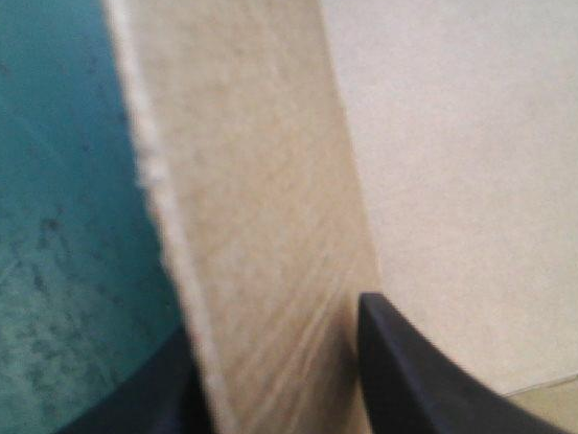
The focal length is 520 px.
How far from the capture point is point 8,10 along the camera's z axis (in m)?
0.164

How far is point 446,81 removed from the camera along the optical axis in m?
0.173

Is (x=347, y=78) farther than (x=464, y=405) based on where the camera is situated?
Yes

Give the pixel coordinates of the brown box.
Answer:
(254, 204)

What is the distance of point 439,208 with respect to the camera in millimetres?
180

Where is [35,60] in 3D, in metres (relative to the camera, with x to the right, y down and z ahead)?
(-0.082, -0.051, 0.167)

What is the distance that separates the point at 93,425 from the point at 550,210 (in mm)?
165

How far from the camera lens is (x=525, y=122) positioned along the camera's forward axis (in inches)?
6.98

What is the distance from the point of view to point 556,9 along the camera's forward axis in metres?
0.172

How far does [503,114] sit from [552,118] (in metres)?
0.017

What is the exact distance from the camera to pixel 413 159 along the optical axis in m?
0.177

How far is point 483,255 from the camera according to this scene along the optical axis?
184 millimetres

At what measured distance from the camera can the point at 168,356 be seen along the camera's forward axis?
9.1 centimetres

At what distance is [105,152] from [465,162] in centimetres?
12.3

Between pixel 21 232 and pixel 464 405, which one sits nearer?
pixel 464 405

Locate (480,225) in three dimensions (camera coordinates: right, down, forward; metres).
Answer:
(0.067, 0.003, 0.182)
